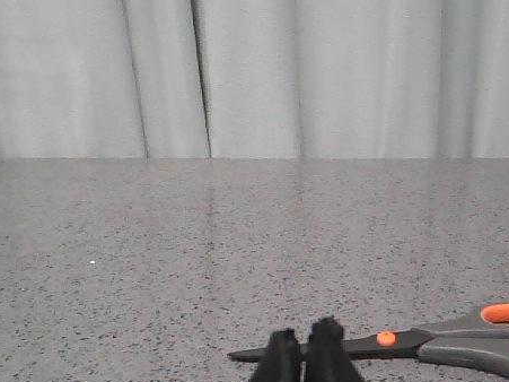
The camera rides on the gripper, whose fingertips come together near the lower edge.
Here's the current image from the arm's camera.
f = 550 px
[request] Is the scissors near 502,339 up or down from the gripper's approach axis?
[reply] Down.
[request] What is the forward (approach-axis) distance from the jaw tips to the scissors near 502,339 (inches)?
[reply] 5.7 inches.
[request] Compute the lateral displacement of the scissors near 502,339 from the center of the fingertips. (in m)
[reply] Right 0.103 metres.
